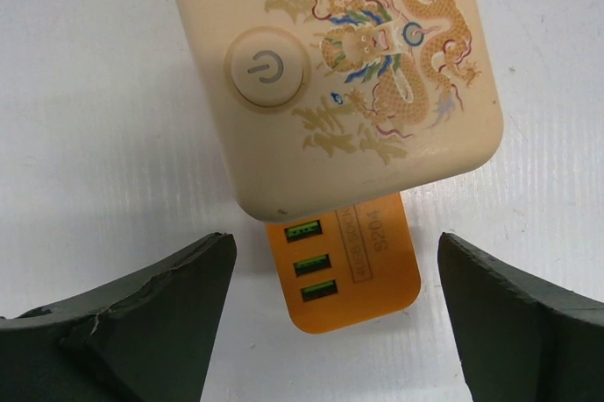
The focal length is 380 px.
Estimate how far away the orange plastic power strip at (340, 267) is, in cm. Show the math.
Physical size ≈ 4.8 cm
Edges: (281, 282), (413, 250)
Size in the image = √((413 − 281)² + (282 − 250)²) = 136 px
Distance from the camera = focal length × physical size ÷ size in the image = 380 × 4.8 ÷ 136 = 13.4 cm
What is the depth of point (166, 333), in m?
0.095
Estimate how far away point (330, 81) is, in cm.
7.0
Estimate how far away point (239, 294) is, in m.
0.163
